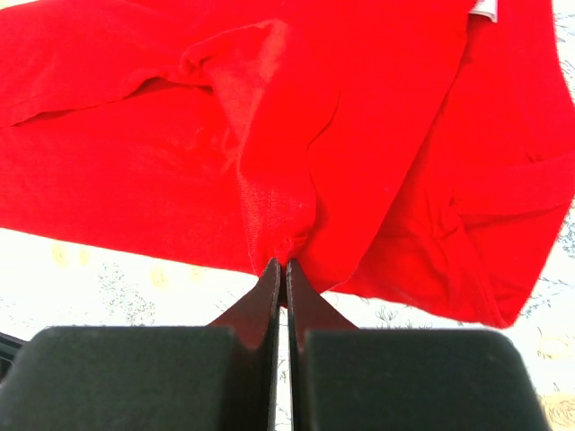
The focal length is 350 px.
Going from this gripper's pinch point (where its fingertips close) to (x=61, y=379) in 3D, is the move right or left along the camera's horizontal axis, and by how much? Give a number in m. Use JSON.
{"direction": "left", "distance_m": 0.019}

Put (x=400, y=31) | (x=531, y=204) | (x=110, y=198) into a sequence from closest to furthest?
(x=531, y=204) → (x=400, y=31) → (x=110, y=198)

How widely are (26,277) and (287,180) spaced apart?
395 mm

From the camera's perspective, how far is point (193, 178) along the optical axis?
0.909ft

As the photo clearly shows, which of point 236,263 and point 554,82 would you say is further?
point 236,263

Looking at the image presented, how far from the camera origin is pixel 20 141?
36.8cm

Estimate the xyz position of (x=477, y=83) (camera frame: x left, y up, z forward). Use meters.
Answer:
(-0.103, 0.073, 0.189)

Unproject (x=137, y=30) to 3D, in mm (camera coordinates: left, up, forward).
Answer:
(118, 148, 273)

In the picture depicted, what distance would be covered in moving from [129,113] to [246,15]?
0.134 meters

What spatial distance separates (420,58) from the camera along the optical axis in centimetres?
19.4

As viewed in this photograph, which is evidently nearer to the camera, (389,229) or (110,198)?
(389,229)

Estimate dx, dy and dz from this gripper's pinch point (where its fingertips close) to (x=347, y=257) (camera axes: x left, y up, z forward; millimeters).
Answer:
(-31, 0, 28)

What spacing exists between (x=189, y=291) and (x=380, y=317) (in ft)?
0.529

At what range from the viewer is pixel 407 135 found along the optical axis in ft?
0.638

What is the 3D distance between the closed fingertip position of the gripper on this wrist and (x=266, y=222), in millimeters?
23

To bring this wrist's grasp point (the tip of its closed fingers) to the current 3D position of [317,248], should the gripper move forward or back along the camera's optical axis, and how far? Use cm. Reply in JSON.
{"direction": "forward", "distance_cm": 2.2}

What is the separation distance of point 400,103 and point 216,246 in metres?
0.167

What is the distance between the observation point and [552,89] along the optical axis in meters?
0.175

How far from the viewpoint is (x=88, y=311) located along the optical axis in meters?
0.365

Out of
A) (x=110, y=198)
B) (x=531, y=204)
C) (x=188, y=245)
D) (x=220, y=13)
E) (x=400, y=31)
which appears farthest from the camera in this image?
(x=110, y=198)

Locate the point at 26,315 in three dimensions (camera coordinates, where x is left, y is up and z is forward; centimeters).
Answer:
(31.4, -11.5, 41.9)

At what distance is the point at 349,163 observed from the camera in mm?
198

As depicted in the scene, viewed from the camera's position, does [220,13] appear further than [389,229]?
Yes

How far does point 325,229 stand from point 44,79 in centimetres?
32.9

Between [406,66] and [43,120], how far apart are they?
34.7cm

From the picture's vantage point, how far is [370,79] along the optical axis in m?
0.201

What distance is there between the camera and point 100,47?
297 millimetres
